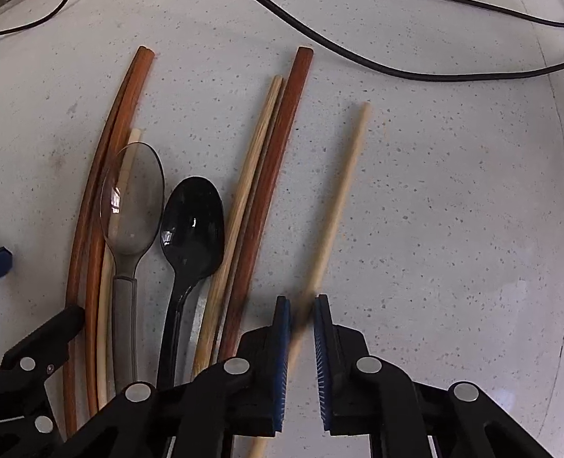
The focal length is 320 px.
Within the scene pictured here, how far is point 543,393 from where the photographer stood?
0.12 metres

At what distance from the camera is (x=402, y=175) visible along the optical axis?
132 mm

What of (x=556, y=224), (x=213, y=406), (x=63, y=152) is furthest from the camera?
(x=63, y=152)

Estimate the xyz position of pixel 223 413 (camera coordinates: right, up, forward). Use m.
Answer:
(-0.013, -0.041, 0.061)

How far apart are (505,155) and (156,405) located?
0.18m

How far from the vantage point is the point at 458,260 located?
0.13 meters

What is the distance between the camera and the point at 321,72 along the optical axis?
139 mm

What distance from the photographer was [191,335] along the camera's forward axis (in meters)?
0.13

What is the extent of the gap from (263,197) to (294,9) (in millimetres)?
109

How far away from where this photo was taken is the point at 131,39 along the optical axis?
0.489 feet

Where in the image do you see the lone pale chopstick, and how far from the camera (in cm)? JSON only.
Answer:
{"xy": [342, 191], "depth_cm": 13.2}

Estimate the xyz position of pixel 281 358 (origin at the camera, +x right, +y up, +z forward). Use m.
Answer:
(0.000, -0.037, 0.086)

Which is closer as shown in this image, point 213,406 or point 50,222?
point 213,406

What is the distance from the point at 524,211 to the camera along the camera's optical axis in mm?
126

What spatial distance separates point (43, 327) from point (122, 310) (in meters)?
0.04

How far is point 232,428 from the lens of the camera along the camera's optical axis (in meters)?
0.07

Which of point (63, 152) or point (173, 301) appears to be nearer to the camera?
point (173, 301)

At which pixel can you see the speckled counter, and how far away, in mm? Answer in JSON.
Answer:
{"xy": [430, 212], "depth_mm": 130}
